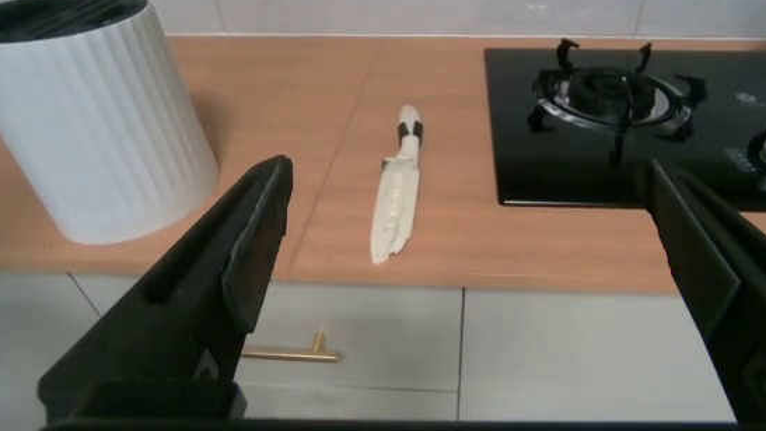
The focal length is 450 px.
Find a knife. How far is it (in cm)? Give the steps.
Location: (399, 178)
Edges: (380, 182), (417, 188)
Size in pixels = √((417 − 380)² + (188 − 182)²) = 37 px
Actual size ≈ 4.1 cm
Distance = focal length × actual size / size in pixels = 450 × 4.1 / 37 = 49.9 cm
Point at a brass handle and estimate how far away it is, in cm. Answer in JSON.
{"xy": [318, 354], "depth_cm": 48.5}
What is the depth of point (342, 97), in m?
0.67
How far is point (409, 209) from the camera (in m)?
0.45
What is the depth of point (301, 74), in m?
0.72
